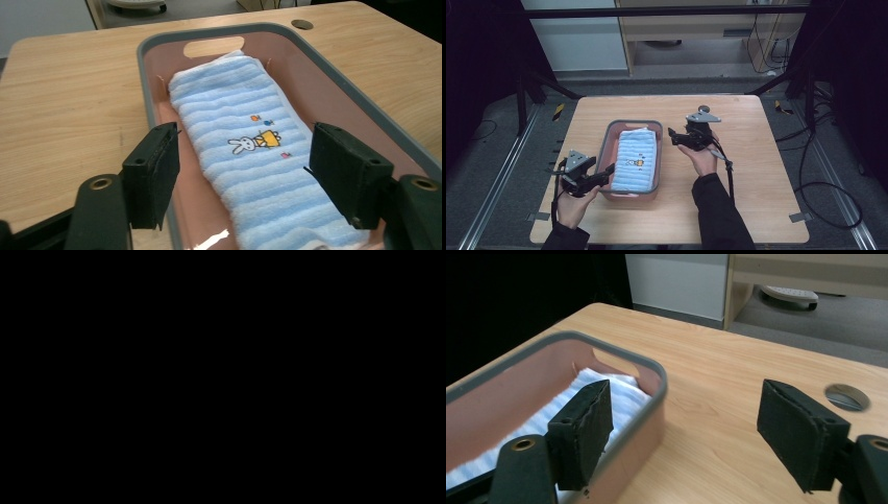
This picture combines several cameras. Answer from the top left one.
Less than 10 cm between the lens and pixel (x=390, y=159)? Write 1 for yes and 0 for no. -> 0
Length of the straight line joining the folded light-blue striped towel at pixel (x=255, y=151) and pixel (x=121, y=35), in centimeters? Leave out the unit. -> 35.2
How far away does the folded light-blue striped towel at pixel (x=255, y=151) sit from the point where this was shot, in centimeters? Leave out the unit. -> 23.9
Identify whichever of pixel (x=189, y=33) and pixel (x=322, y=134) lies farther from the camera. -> pixel (x=189, y=33)
